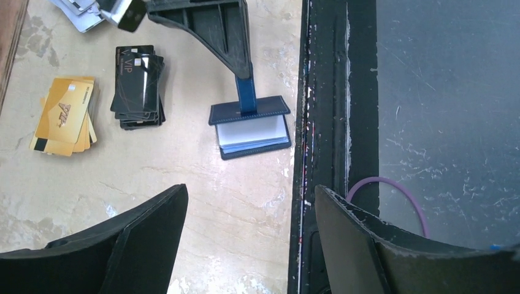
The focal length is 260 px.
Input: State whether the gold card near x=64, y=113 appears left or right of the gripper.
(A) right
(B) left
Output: (B) left
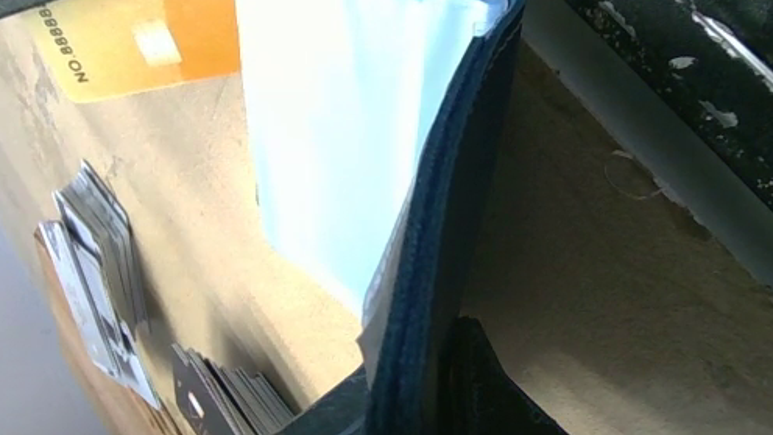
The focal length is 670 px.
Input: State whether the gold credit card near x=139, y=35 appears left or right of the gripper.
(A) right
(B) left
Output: (B) left
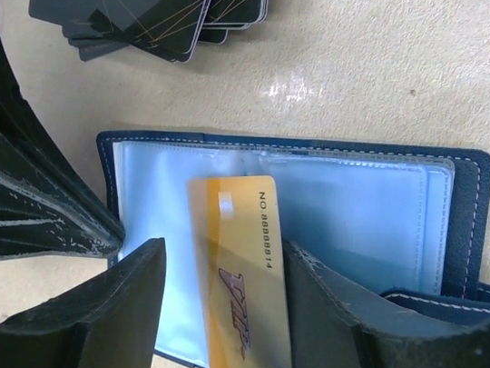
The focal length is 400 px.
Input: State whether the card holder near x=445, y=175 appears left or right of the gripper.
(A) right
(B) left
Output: (A) right
